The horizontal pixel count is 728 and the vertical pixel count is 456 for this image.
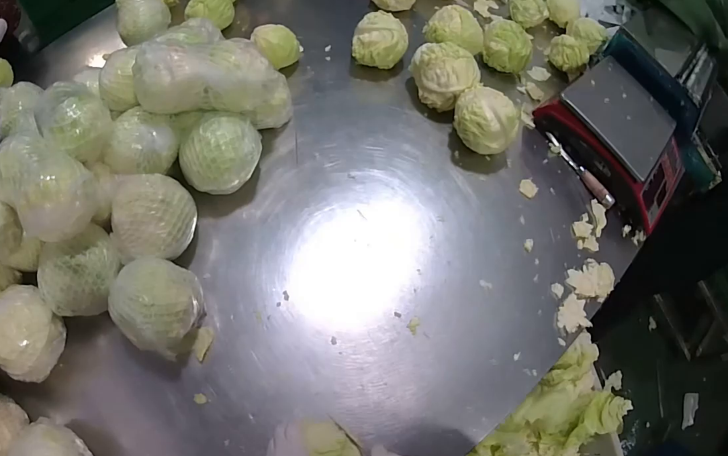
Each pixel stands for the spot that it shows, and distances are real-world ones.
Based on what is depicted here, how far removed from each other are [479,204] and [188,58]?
499 mm

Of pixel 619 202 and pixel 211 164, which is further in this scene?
pixel 619 202

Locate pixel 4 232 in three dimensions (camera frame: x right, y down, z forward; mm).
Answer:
(-495, -7, 401)

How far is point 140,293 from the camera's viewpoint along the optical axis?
0.43m

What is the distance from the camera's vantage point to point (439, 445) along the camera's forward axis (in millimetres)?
500

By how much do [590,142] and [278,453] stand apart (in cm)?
72.7

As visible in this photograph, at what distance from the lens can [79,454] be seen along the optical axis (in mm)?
373

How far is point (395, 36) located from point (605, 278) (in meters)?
0.57

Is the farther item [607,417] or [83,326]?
[607,417]

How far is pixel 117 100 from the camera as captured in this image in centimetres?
53.6

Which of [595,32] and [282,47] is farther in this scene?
[595,32]

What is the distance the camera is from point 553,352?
1.892 ft

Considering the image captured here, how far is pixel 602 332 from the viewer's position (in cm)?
139.4

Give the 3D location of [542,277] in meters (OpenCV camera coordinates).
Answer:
(0.299, 0.076, 0.628)

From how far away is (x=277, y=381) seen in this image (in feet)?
1.71

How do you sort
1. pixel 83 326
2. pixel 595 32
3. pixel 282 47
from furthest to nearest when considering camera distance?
pixel 595 32 → pixel 282 47 → pixel 83 326

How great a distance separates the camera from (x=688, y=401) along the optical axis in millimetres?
1313

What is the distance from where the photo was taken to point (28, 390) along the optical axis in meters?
0.47

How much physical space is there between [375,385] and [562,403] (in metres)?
0.48

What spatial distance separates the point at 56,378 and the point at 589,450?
117.6cm

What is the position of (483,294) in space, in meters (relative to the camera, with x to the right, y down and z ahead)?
(0.185, 0.100, 0.603)

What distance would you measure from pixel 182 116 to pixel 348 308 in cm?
37.9

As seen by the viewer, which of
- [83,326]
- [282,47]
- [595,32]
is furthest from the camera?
[595,32]
